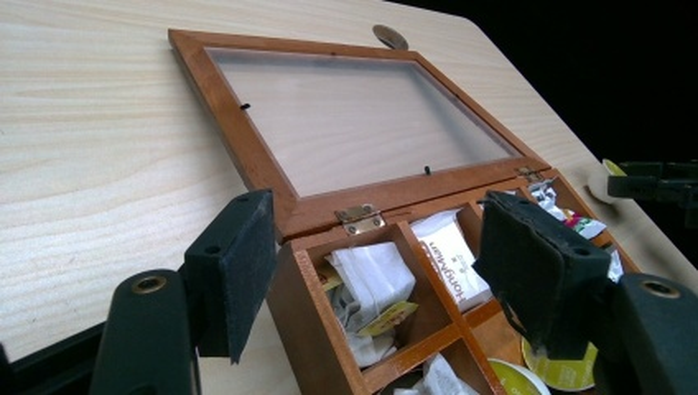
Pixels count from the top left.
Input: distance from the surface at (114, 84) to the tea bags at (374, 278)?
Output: 20.0 centimetres
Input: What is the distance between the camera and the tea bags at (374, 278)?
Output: 16.7 centimetres
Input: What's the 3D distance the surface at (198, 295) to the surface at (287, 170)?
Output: 17.7 centimetres
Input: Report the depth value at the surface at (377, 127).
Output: 31.4 centimetres
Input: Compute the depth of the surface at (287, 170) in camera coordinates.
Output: 24.2 centimetres
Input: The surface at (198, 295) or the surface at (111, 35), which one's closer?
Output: The surface at (198, 295)
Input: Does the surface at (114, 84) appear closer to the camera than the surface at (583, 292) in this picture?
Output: No
